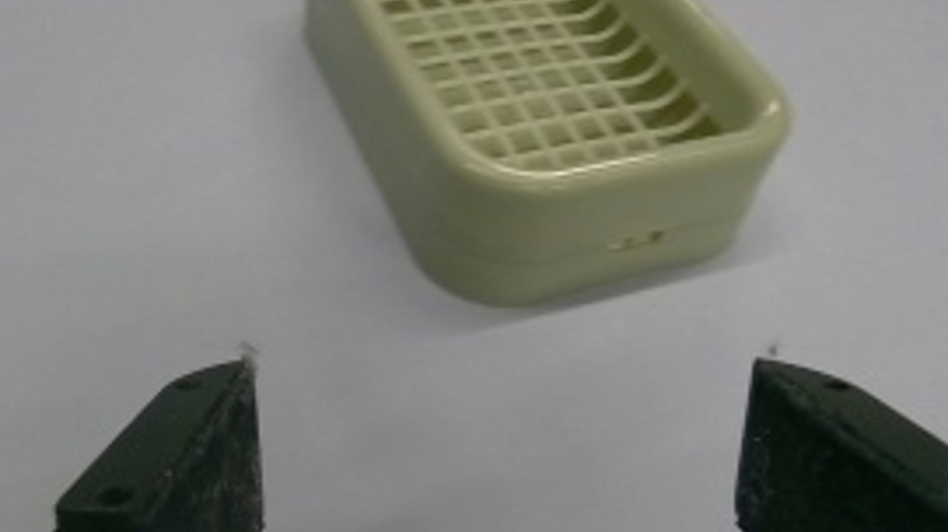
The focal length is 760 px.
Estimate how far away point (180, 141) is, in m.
0.190
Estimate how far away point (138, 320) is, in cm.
15.9
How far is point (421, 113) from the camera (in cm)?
15.7
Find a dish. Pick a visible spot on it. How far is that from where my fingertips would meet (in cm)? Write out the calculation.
Where the fingertips would meet: pixel (484, 418), depth ≈ 11.4 cm
Dish: pixel (543, 113), depth ≈ 19.0 cm
Ahead = object depth − fingertip depth = 19.0 − 11.4 = 7.6 cm
Right of the fingertips ≈ 2.1 cm
Down from the fingertips ≈ -7.1 cm
Distance = √(ahead² + right² + down²) = √(7.6² + 2.1² + (-7.1)²) = 10.6 cm
